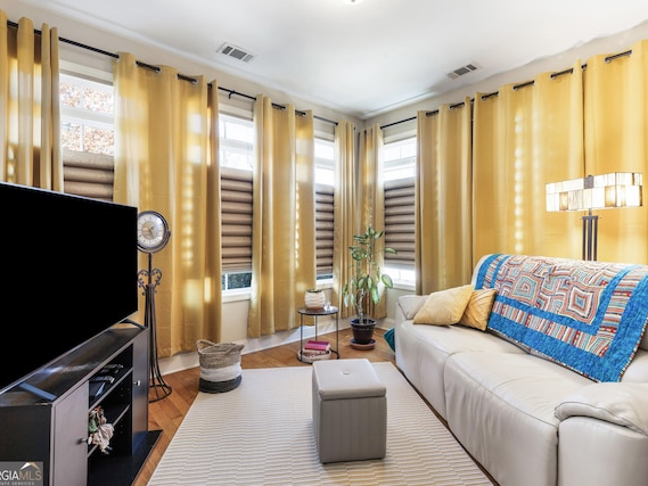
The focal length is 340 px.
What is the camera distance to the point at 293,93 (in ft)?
12.6

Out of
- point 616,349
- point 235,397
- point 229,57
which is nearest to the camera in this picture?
point 616,349

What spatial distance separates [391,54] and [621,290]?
2.52 m

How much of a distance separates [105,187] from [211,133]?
3.32 ft

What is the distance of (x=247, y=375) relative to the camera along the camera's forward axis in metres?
2.94

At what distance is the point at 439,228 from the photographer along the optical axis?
12.2ft

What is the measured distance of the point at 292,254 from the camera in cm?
374

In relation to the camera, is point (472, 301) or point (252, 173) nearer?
point (472, 301)

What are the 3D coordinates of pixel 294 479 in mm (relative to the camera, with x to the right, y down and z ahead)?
(-143, 1152, 1648)

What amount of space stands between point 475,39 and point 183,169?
107 inches

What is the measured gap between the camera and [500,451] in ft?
5.00

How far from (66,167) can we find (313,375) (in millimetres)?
2311

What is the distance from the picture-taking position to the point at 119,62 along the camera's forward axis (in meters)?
2.72

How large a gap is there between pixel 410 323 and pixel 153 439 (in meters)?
1.96

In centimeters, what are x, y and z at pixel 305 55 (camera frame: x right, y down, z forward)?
(-16, -169, 305)

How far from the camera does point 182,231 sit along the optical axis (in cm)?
301

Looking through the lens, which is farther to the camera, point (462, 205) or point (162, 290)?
point (462, 205)

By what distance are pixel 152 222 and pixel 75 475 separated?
152cm

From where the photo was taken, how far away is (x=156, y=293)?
2.88 metres

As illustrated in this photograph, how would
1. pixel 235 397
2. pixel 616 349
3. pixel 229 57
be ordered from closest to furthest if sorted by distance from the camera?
pixel 616 349 → pixel 235 397 → pixel 229 57

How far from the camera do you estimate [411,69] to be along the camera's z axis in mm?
3288

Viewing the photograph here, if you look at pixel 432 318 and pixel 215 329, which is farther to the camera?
pixel 215 329

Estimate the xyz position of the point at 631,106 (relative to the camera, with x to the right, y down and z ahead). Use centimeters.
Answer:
(226, -100, 241)
